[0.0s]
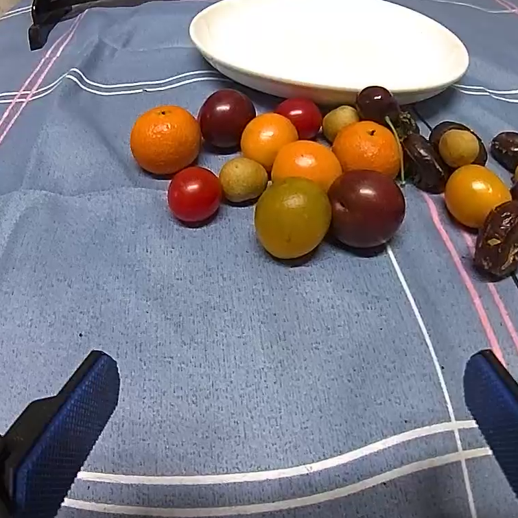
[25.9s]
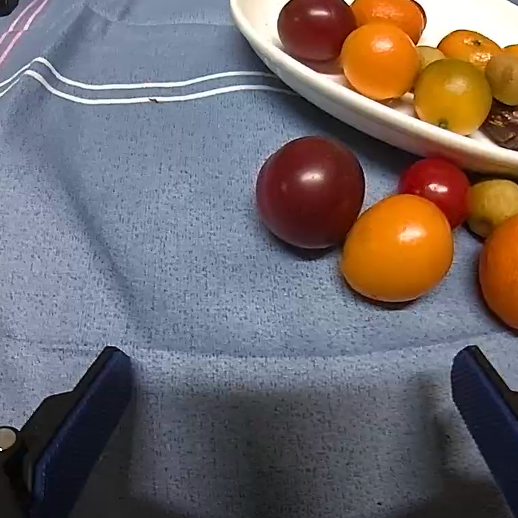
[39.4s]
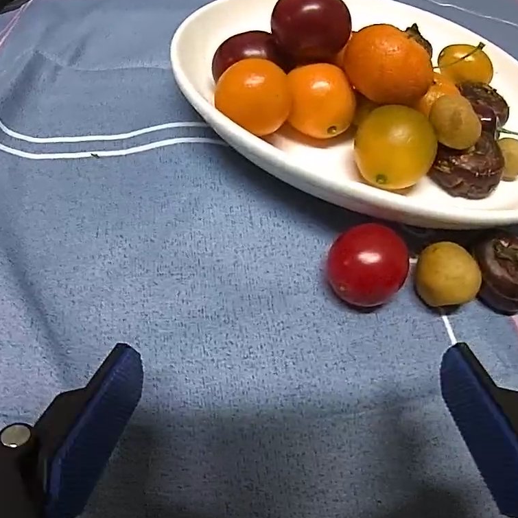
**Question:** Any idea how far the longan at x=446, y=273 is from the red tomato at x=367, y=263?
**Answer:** 33 millimetres

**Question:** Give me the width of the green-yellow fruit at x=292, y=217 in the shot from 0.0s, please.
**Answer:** 36 millimetres

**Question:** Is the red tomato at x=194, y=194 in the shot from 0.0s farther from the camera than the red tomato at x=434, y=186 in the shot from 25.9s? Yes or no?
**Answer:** yes

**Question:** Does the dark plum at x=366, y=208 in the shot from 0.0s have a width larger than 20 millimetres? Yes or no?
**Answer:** yes

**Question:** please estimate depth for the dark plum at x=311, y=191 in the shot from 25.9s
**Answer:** 134 millimetres

